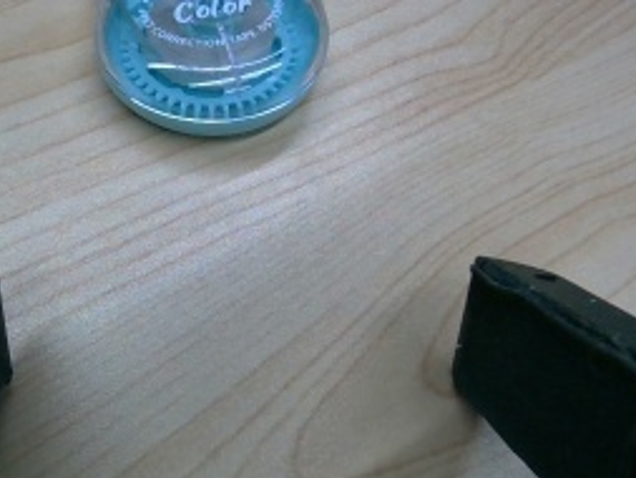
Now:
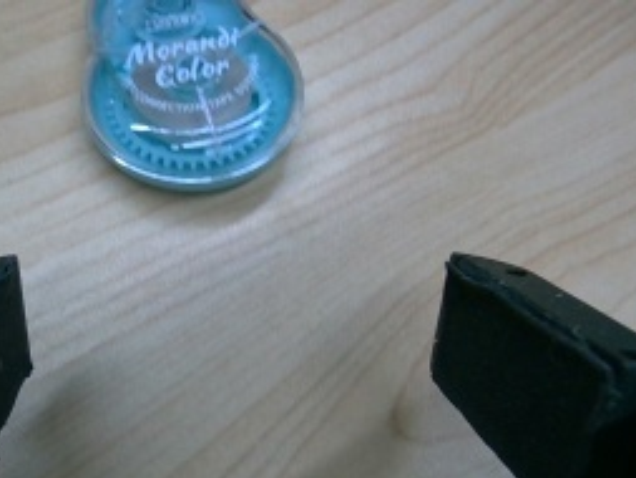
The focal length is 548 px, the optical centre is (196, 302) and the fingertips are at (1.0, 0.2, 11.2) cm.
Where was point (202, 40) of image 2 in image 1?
out of view
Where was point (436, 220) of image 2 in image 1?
[467, 170]
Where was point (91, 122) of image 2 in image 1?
[106, 65]
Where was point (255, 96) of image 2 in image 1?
[277, 40]
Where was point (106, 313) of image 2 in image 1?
[119, 257]
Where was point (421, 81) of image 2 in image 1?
[449, 33]
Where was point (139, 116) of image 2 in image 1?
[156, 56]
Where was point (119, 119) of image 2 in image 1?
[134, 62]
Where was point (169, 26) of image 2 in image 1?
out of view
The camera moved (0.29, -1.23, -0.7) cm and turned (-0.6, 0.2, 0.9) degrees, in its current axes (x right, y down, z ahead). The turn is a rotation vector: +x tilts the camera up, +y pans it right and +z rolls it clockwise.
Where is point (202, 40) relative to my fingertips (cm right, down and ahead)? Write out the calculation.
Match in image 1: out of view, so can't triangulate
Estimated depth ≈ 12.8 cm
Right of the camera = (x - centre x) × depth / focal length = (202 - 196) × 12.8 / 548 = 0.1 cm
Down from the camera = (y - centre y) × depth / focal length = (40 - 302) × 12.8 / 548 = -6.1 cm
Offset = (right, down, depth) - fingertips = (0.1, -6.1, 12.8) - (1.0, 0.2, 11.2) = (-0.9, -6.3, 1.6) cm
If I closed now, would that point be between the fingertips? no
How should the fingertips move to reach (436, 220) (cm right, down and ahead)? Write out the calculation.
Match in image 1: (467, 170)
Lens distortion: small
Without the rotation = (467, 170) rotated by (0.6, -0.2, -0.9) degrees = (463, 160)
Disparity in y = 160 - 220 = -60 px
Pixels from centre = 160 - 302 = -142 px
Depth = (focal length × move down - pixels from centre × move ahead) / disparity = (548 × (-1.23) - (-142) × (-0.7)) / (-60) = (-674.04 - 99.4) / (-60) = -773.44 / (-60) = 12.9 cm
Right of the camera = (x - centre x) × depth / focal length = (436 - 196) × 12.9 / 548 = 5.6 cm
Down from the camera = (y - centre y) × depth / focal length = (220 - 302) × 12.9 / 548 = -1.9 cm
Offset = (right, down, depth) - fingertips = (5.6, -1.9, 12.9) - (1.0, 0.2, 11.2) = (4.6, -2.1, 1.7) cm
If I closed now, would that point be between the fingertips? no
